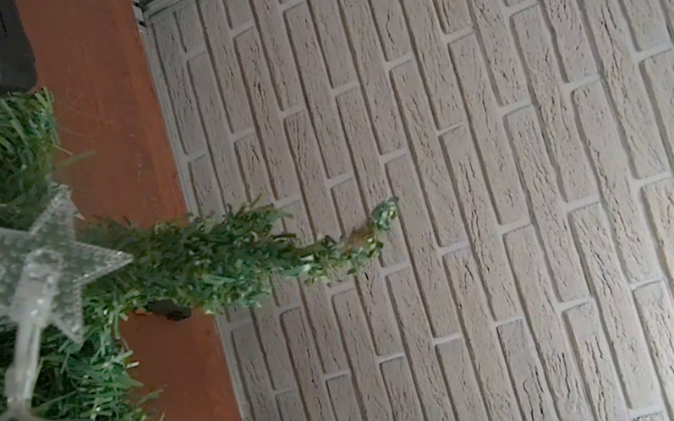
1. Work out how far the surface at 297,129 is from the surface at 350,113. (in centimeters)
8.9 cm
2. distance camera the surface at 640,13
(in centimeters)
68.6 cm
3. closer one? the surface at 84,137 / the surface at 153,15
the surface at 84,137
